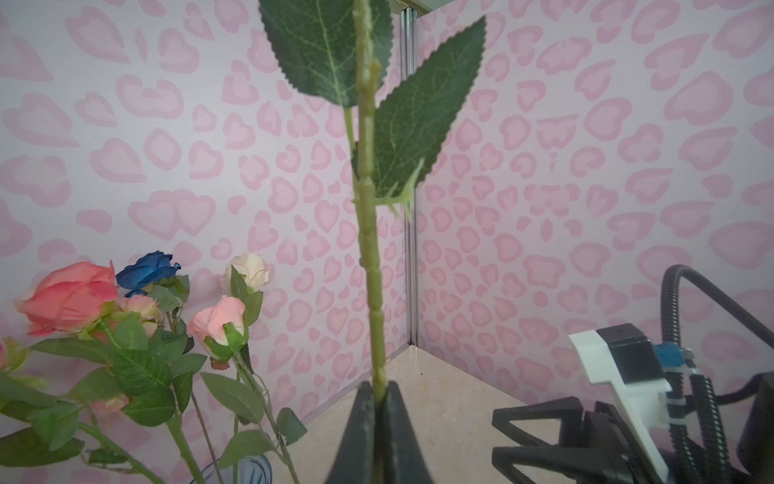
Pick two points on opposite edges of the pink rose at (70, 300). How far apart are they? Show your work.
Real span: about 5.5 cm
Opposite edges: (59, 269), (81, 329)
Apparent span = sqrt((81 - 59)^2 + (329 - 269)^2) = 64 px
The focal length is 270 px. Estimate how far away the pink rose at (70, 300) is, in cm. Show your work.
Depth = focal length * real span / apparent span = 270 * 5.5 / 64 = 23.2 cm
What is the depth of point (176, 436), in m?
0.29
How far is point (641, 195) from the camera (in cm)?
51.0
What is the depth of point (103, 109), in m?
0.39
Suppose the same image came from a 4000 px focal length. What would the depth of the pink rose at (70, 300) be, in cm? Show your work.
Depth = focal length * real span / apparent span = 4000 * 5.5 / 64 = 343.8 cm
